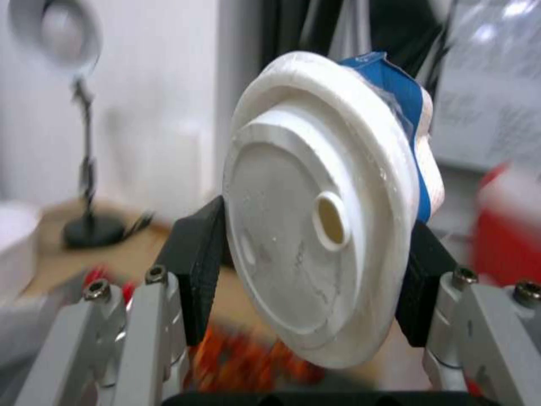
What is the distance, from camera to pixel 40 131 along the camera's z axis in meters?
0.96

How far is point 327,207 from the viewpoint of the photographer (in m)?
0.09

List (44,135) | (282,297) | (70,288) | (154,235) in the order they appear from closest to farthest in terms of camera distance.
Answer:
(282,297) → (70,288) → (154,235) → (44,135)

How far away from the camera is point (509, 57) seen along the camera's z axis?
1934 mm

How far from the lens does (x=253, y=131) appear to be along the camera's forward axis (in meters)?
0.10

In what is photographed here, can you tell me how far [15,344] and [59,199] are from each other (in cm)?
72.3

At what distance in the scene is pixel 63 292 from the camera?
54.4cm

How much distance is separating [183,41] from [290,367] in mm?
632

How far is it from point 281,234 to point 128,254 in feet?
2.27

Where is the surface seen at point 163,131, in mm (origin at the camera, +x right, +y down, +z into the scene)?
(-302, -152, 759)

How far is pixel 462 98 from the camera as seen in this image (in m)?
2.06

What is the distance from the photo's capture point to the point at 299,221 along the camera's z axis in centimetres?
9.8

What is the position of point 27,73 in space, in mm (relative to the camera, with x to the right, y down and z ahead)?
(-822, -332, 919)

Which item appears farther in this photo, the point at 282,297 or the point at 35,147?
the point at 35,147

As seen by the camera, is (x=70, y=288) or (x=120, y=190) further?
(x=120, y=190)

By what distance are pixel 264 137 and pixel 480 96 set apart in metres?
2.55

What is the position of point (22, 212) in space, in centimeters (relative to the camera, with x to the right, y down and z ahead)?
(-54.5, 1.4, 59.5)

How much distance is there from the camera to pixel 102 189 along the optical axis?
91.4 centimetres

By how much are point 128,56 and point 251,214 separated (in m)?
0.84

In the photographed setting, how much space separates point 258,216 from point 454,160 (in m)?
2.53

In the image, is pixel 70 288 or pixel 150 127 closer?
pixel 70 288

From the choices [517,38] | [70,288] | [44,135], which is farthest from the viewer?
[517,38]

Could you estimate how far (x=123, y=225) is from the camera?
0.77 metres
